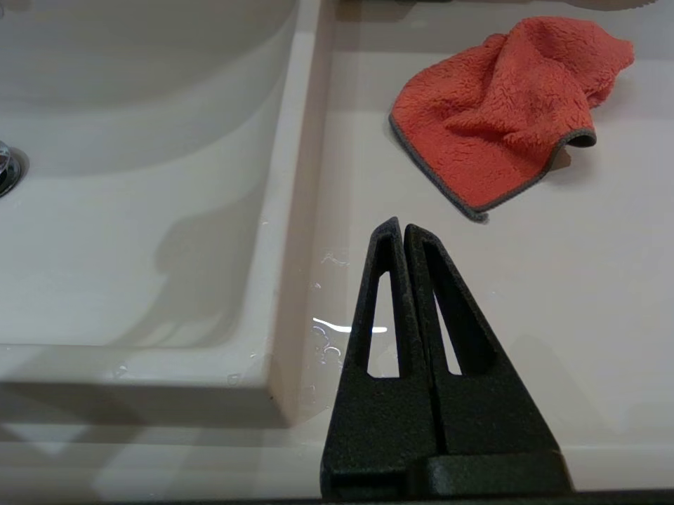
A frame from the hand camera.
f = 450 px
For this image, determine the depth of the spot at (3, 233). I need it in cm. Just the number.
36.5
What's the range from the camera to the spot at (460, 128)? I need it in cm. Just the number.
31.2
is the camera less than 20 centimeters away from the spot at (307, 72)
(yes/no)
no
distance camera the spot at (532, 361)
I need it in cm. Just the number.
23.8
